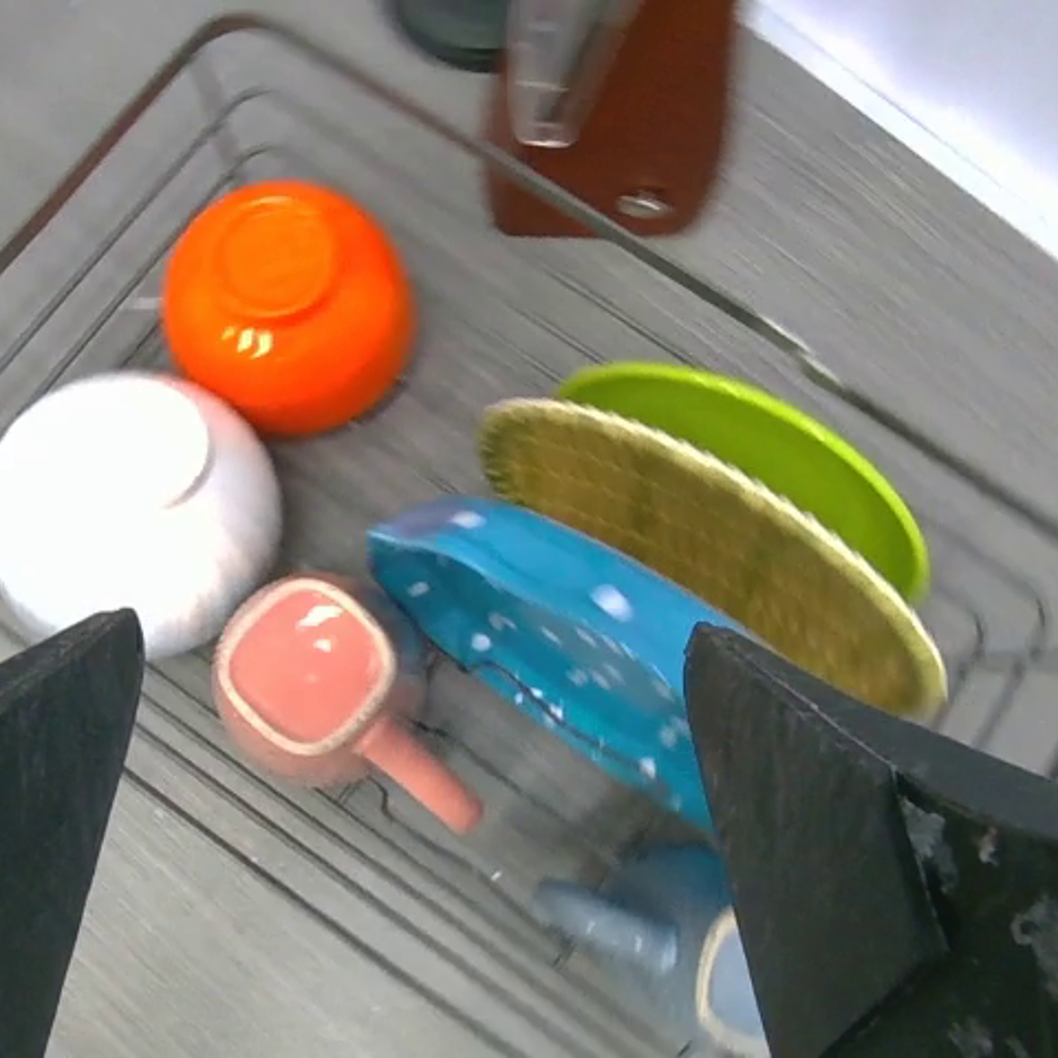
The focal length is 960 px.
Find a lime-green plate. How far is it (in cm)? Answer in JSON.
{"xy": [688, 402], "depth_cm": 33.3}
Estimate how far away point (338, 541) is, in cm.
43.2
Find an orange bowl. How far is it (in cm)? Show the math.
Location: (285, 298)
Endpoints: (188, 230), (394, 380)
Size in pixels = √((394 - 188)² + (380 - 230)²) = 255 px
True size ≈ 10.2 cm
Distance = focal length × true size / size in pixels = 960 × 10.2 / 255 = 38.4 cm
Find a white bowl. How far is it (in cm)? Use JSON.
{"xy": [128, 497], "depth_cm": 33.5}
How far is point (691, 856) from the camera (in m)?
0.36
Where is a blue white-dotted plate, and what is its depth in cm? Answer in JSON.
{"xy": [545, 611], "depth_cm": 26.9}
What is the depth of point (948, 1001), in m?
0.07
